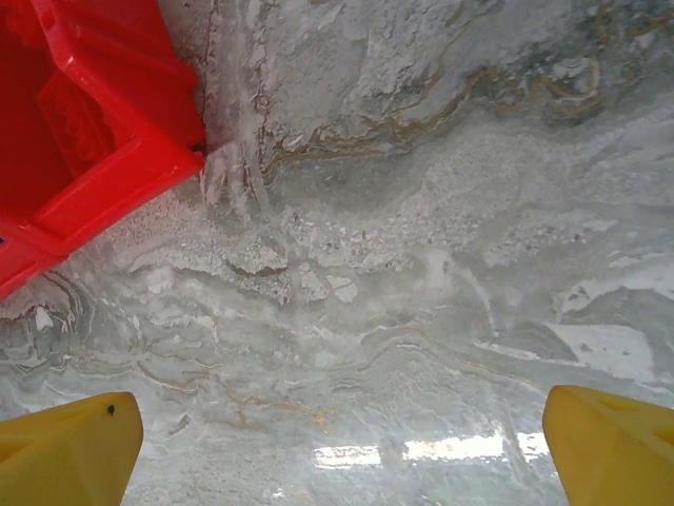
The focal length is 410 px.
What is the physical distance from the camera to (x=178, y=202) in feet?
0.789

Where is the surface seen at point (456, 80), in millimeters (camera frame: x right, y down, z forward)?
(49, -71, 168)

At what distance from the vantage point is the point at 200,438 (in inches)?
9.84

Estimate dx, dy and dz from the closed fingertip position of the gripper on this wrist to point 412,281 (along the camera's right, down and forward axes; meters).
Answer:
(0.032, -0.023, 0.091)

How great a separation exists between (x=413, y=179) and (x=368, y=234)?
1.27 inches

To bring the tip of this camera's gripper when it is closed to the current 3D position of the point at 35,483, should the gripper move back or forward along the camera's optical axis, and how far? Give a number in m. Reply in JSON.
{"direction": "back", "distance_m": 0.030}

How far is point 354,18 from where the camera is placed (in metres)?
0.185

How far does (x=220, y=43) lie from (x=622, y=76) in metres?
0.186

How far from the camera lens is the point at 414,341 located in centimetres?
18.6

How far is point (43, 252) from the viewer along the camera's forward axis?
0.240 m

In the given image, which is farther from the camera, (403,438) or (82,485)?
(403,438)

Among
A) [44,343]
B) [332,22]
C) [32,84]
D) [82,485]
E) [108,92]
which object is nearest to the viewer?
[82,485]

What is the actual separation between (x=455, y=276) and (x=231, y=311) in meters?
0.125

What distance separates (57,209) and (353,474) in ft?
0.680

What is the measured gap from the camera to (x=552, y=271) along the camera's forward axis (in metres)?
0.159

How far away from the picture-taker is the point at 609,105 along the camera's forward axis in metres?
0.147

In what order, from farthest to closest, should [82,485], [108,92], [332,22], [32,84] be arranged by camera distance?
[32,84], [332,22], [108,92], [82,485]

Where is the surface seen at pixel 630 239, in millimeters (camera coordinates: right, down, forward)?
(106, -5, 148)

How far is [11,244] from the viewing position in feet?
0.776

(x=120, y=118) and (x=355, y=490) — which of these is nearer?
(x=120, y=118)

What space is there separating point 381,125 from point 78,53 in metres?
0.123

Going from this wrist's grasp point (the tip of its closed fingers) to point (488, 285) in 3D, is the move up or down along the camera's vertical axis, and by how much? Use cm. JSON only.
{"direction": "up", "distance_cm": 2.2}

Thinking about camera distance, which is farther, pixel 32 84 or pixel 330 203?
pixel 32 84

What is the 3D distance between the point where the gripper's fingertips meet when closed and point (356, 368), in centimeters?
10.9

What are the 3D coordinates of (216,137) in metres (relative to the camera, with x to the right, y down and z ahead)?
(-0.067, -0.063, 0.224)

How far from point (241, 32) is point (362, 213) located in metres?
0.115

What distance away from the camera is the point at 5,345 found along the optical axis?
0.337 meters
